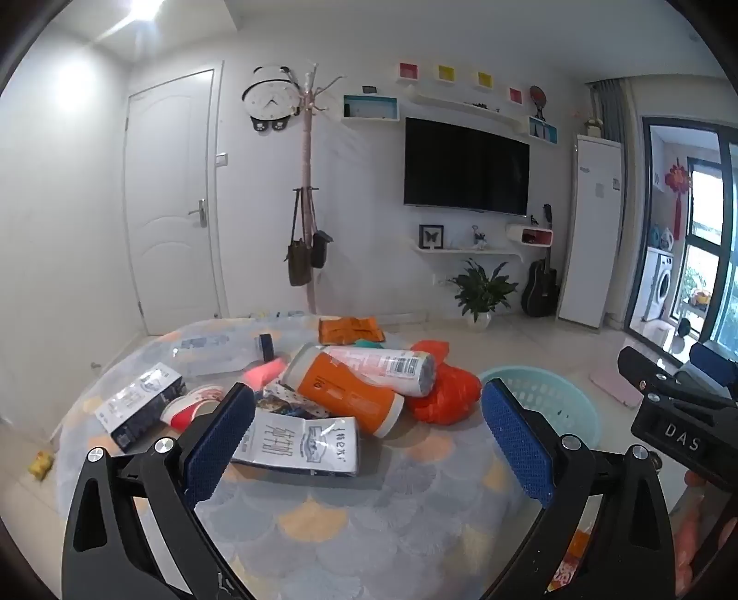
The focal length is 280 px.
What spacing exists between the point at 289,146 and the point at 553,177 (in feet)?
7.104

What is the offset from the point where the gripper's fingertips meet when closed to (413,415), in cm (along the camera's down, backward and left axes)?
(9.3, -18.2, -5.2)

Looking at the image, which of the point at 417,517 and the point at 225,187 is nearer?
the point at 417,517

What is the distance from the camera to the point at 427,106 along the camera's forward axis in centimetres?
159.5

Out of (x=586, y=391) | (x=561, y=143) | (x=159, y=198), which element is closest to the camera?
(x=586, y=391)

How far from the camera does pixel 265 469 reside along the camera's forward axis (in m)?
0.228

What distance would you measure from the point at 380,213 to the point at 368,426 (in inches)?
69.07

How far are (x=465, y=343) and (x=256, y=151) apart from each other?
192.1 centimetres

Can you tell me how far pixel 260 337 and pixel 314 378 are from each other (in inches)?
6.70

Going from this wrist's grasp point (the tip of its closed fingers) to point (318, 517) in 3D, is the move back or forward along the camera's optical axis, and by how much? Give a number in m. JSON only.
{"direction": "forward", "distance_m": 0.057}

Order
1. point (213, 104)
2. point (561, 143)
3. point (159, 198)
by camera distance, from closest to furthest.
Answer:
point (213, 104) → point (159, 198) → point (561, 143)

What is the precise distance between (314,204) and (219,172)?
0.704 meters

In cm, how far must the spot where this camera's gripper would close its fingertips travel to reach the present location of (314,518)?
16.1

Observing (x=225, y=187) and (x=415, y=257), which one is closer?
(x=225, y=187)

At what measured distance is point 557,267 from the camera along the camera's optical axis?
2237 mm

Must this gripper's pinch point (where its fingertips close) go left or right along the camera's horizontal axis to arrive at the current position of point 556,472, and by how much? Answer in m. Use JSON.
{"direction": "right", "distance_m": 0.052}

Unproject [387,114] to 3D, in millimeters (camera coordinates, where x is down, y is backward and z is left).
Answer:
(-1261, -1566, -123)

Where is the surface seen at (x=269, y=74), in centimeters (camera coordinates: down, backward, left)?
(-151.8, -131.4, 65.3)

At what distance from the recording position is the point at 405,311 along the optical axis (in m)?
2.144

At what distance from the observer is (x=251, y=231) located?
1.737m

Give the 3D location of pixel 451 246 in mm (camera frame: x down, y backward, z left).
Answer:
(-437, -2008, -612)

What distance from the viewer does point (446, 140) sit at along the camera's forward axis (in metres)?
1.655

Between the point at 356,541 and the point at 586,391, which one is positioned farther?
the point at 586,391

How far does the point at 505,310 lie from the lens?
229.5cm

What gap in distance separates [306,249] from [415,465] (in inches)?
57.32

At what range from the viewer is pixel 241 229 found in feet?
5.645

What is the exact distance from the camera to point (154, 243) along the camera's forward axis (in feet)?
5.320
